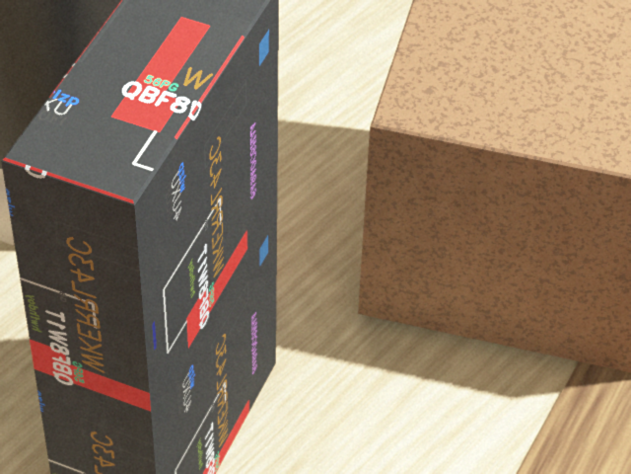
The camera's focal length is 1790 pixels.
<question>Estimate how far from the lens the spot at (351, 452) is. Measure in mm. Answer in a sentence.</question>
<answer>The distance from the camera to the spot at (351, 452) is 593 mm.</answer>
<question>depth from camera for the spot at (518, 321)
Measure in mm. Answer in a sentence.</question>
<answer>The camera is separated from the spot at (518, 321) by 608 mm.</answer>
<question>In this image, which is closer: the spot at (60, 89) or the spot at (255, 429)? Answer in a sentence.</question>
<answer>Looking at the spot at (60, 89) and the spot at (255, 429), what sits nearer the lens is the spot at (60, 89).</answer>
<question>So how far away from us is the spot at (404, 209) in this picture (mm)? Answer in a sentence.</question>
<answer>Along the camera's viewing axis, the spot at (404, 209) is 582 mm out.</answer>
